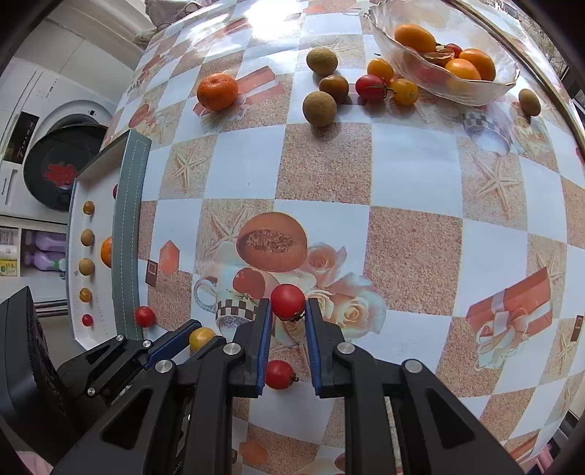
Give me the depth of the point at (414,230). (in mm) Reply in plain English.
Measured from the camera, the point at (414,230) is 124 mm away.
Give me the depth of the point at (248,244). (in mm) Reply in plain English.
Measured from the camera, the point at (248,244) is 160 mm away.
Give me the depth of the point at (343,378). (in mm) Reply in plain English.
Measured from the camera, the point at (343,378) is 65 mm away.
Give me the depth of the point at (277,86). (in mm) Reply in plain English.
Measured from the camera, the point at (277,86) is 162 mm away.
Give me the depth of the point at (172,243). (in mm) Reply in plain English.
Measured from the camera, the point at (172,243) is 187 mm away.
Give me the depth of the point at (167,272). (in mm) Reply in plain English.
Measured from the camera, the point at (167,272) is 187 mm away.
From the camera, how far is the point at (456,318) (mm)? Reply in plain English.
From where the picture was taken, the point at (456,318) is about 110 mm away.
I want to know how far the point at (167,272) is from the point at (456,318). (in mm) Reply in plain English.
Going straight from the point at (167,272) to the point at (456,318) covers 233 mm.
